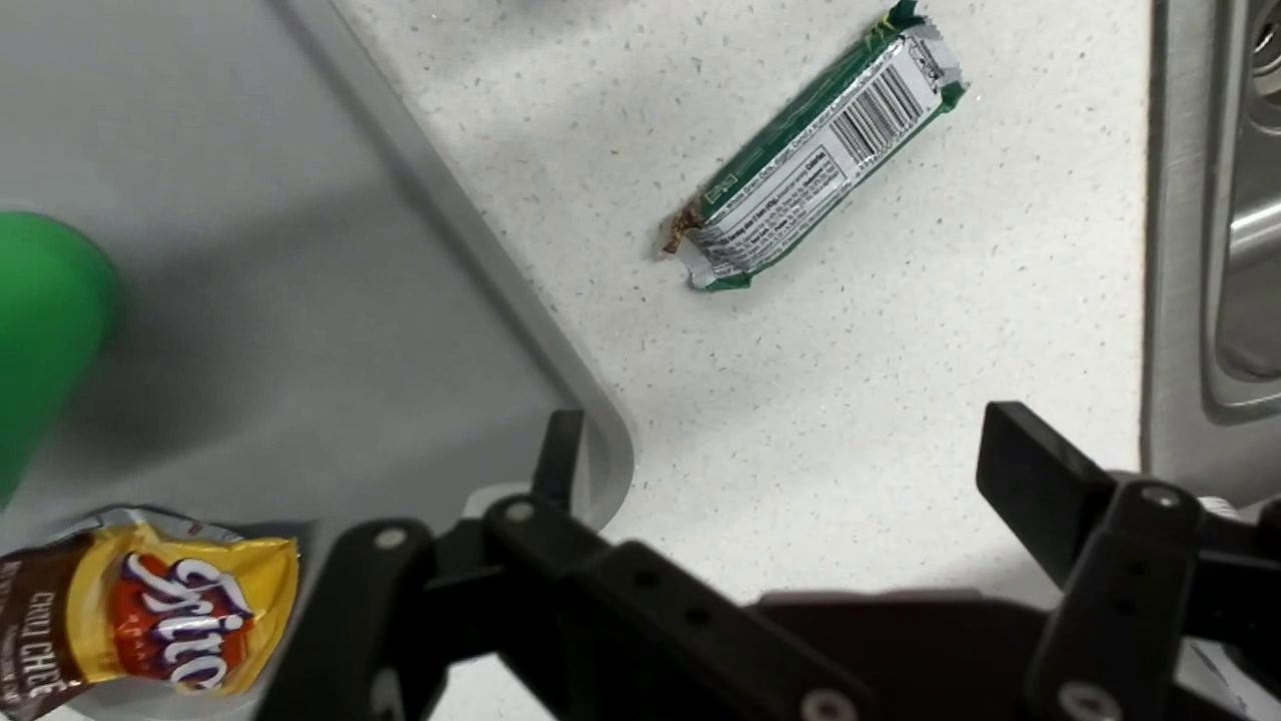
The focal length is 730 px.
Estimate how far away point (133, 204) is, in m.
0.265
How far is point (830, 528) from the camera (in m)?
0.419
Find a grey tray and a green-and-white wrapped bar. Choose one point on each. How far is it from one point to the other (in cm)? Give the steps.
Grey tray: at (330, 401), depth ≈ 31.8 cm
Green-and-white wrapped bar: at (816, 150), depth ≈ 28.1 cm
Offset across the image ≈ 22.5 cm
Depth offset = 31.8 - 28.1 = 3.7 cm
Straight-line distance = √(offset across the image² + depth offset²) = √(22.5² + 3.7²) = 22.8 cm
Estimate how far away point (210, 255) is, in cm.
27.9
